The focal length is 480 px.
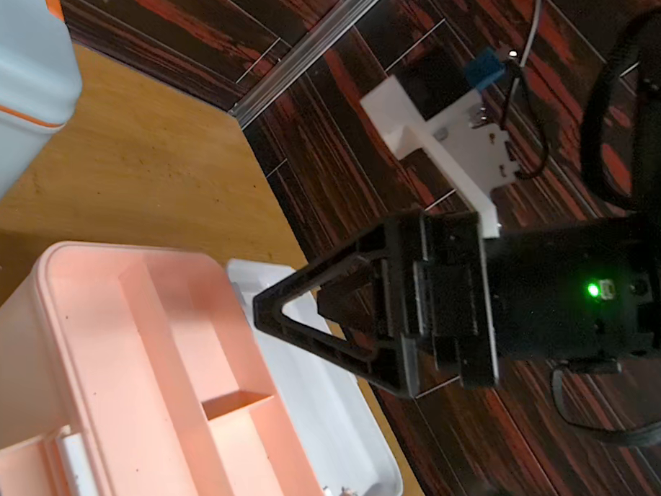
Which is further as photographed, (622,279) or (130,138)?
(130,138)

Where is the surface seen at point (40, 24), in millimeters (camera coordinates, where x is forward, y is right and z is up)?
(271, -181, 131)

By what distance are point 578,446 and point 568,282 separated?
1.981 feet

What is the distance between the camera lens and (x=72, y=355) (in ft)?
0.675

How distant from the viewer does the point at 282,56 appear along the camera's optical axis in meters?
0.898

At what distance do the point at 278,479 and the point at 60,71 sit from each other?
280 millimetres

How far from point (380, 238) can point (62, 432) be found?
15.5 centimetres

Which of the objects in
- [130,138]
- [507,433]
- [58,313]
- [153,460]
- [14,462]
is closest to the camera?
[14,462]

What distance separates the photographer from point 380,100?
0.243 metres

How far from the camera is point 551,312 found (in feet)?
0.693

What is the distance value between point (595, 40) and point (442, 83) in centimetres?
59.6

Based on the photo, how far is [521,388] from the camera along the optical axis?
29.58 inches

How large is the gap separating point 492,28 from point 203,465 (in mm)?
726

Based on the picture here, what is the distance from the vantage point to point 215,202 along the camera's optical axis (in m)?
0.677

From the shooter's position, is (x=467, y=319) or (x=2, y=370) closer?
(x=467, y=319)

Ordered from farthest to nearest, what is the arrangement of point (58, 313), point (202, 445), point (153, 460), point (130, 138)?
1. point (130, 138)
2. point (202, 445)
3. point (153, 460)
4. point (58, 313)

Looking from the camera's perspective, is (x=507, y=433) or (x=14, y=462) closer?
(x=14, y=462)

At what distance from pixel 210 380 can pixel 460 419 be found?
22.00 inches

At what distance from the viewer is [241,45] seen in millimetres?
814

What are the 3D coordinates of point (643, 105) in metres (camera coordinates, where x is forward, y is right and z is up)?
(0.201, 0.107, 0.048)

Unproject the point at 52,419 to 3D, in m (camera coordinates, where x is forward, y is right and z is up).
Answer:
(0.206, -0.130, -0.076)

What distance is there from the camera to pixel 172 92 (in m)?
0.742

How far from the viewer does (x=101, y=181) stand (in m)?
0.489
